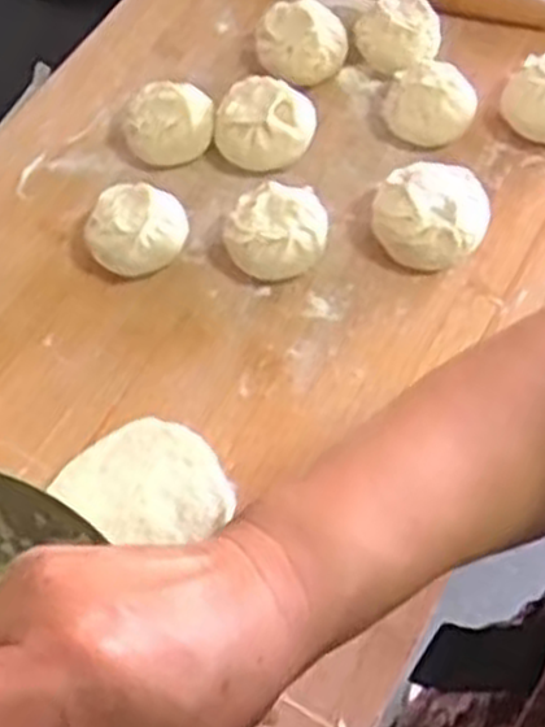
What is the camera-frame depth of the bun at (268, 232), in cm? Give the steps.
Edges: (220, 231), (329, 231)
True size across the line of sight ≈ 6.7 cm
Apparent size = 329 - 220 = 109 px
Focal length ≈ 990 px
Depth = focal length × true size / apparent size = 990 × 6.7 / 109 = 60.9 cm
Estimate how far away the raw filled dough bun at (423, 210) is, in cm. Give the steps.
Edges: (369, 219), (491, 219)
True size across the line of sight ≈ 7.5 cm
Apparent size = 491 - 369 = 122 px
Depth = focal length × true size / apparent size = 990 × 7.5 / 122 = 60.9 cm
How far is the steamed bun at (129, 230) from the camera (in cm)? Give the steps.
Edges: (82, 232), (189, 232)
True size across the line of sight ≈ 6.6 cm
Apparent size = 189 - 82 = 107 px
Depth = focal length × true size / apparent size = 990 × 6.6 / 107 = 61.1 cm
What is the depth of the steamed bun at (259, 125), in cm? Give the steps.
Edges: (213, 124), (317, 124)
True size across the line of sight ≈ 6.8 cm
Apparent size = 317 - 213 = 104 px
Depth = focal length × true size / apparent size = 990 × 6.8 / 104 = 64.7 cm
